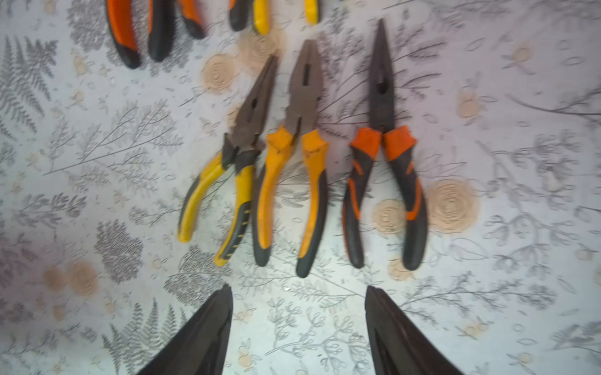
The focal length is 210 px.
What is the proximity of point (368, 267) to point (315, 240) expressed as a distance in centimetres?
5.1

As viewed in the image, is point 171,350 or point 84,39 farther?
point 84,39

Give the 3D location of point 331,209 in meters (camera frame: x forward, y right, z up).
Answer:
(0.170, 0.029, -0.019)

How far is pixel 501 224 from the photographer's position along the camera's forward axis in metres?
0.147

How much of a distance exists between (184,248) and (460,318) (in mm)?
234

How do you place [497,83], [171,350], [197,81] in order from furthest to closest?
[197,81], [497,83], [171,350]

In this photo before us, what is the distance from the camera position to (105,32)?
0.594ft

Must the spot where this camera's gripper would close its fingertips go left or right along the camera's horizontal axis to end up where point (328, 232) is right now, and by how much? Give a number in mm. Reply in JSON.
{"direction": "right", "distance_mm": 26}

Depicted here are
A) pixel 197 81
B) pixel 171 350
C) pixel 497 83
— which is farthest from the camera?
pixel 197 81

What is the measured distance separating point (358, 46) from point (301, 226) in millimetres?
133

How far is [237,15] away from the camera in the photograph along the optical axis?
0.156 meters

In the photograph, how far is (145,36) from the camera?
0.176 meters

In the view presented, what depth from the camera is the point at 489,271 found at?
0.152m

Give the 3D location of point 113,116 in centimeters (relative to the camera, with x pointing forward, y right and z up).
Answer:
(19.1, -16.5, 5.7)

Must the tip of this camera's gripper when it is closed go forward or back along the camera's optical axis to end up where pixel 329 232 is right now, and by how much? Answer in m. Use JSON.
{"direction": "forward", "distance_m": 0.076}

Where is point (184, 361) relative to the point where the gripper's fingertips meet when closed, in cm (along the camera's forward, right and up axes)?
(-3.5, -3.2, 0.4)

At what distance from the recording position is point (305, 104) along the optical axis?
0.488ft

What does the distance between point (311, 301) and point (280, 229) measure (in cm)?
6.3

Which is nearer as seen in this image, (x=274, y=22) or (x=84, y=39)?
(x=274, y=22)

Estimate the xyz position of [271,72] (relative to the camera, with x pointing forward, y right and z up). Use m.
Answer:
(0.160, -0.018, 0.079)

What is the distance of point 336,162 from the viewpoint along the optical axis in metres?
0.164

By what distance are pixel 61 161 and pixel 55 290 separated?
135mm

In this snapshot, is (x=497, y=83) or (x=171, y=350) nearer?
(x=171, y=350)

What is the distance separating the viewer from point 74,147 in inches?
7.92

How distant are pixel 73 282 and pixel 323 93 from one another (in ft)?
1.014

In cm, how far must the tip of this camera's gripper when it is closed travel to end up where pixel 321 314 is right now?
10.0

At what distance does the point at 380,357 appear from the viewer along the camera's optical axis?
83 mm
